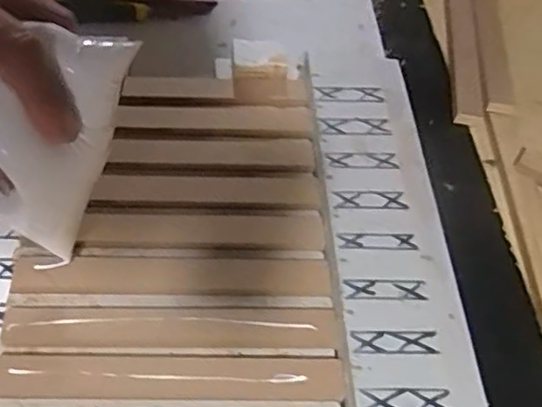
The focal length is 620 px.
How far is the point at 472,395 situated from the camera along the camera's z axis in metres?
0.324

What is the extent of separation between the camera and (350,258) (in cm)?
35.8

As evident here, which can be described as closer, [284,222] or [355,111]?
[284,222]

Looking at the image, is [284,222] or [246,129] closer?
[284,222]

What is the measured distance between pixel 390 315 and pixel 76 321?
0.170 metres

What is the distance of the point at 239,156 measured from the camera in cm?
41.7

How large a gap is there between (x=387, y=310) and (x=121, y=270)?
0.493 ft

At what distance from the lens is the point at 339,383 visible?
324 millimetres

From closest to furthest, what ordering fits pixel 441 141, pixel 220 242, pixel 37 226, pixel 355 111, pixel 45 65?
pixel 45 65, pixel 37 226, pixel 220 242, pixel 355 111, pixel 441 141

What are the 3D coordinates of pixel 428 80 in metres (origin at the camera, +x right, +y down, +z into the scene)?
(0.129, -0.101, 0.540)

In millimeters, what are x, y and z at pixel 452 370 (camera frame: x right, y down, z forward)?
(93, 87, 326)

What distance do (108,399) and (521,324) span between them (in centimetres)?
26.0

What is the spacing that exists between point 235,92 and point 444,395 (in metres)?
0.248

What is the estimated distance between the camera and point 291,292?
0.358 metres

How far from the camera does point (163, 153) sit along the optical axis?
0.408 metres

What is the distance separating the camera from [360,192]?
1.269 feet

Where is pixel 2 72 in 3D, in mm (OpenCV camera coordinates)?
(-111, -54, 249)

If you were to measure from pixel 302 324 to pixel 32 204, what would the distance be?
0.517 ft

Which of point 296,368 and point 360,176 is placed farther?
point 360,176

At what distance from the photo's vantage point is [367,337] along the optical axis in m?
0.329

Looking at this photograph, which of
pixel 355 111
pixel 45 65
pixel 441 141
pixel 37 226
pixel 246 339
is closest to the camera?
pixel 45 65

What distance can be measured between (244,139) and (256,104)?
0.036 meters

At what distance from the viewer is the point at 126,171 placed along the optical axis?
39.2cm
